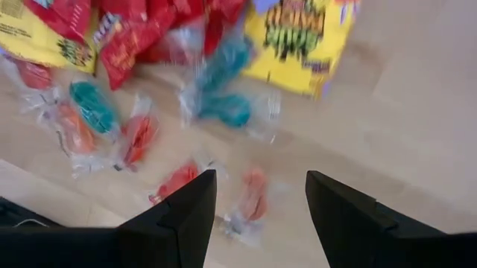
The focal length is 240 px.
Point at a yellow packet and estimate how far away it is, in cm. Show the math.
Location: (297, 33)
Edges: (246, 20), (341, 50)
Apparent span = sqrt((341 - 246)^2 + (50 - 20)^2) = 100 px
Real span ≈ 6.5 cm
Distance from the camera = focal length * real span / apparent span = 240 * 6.5 / 100 = 15.6 cm
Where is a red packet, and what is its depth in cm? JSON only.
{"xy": [65, 14], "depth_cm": 16.7}
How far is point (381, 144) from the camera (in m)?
0.18
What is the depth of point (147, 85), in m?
0.19
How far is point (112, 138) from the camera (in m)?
0.20
